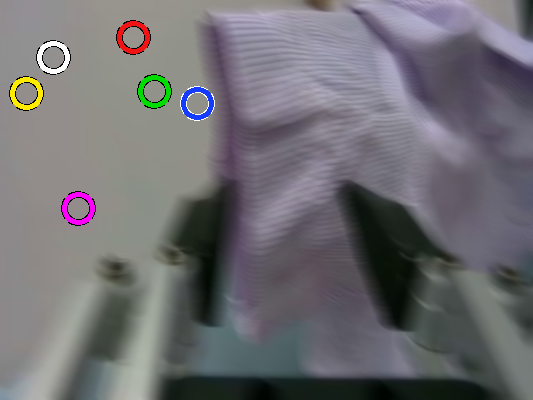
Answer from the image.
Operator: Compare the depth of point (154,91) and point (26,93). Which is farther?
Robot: point (154,91)
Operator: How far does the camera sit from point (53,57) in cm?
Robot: 49.3cm
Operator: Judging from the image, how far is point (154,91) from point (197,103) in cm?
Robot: 11.2cm
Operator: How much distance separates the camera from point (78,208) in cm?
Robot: 50.9cm
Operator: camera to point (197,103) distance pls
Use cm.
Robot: 70.6cm
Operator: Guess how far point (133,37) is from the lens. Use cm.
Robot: 59.8cm
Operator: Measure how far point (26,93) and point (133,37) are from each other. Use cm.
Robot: 22.2cm
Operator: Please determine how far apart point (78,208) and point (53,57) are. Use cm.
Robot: 21.1cm
